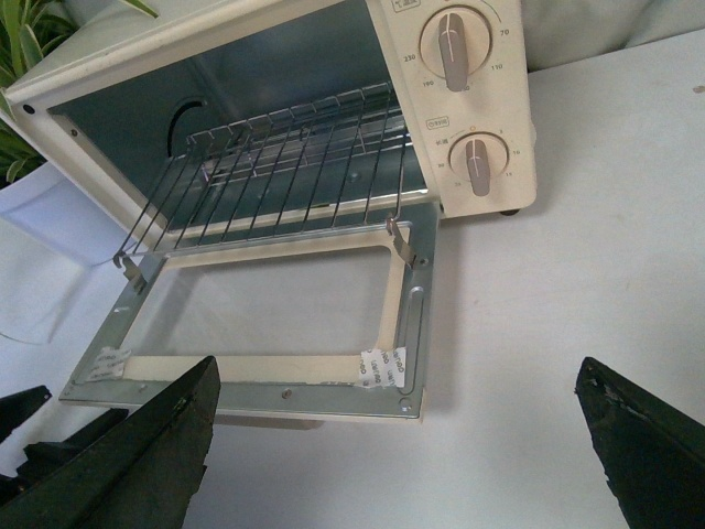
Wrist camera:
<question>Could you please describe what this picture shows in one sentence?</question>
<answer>A cream toaster oven with its door open and its wire rack pulled out sits on a white surface beside a potted plant, with dark gripper fingers at the edges of the view.</answer>
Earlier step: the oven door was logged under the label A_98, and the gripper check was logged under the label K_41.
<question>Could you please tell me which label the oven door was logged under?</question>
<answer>The oven door was logged under the label A_98.</answer>
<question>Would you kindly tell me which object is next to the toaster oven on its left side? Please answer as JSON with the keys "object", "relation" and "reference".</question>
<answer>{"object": "potted plant", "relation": "next to", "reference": "toaster oven"}</answer>
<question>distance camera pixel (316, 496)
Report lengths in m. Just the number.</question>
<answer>0.261</answer>
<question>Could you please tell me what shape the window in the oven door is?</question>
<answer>The window in the oven door is rectangular.</answer>
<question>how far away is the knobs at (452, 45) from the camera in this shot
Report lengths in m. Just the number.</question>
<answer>0.207</answer>
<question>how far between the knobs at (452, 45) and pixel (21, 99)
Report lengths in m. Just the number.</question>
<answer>0.292</answer>
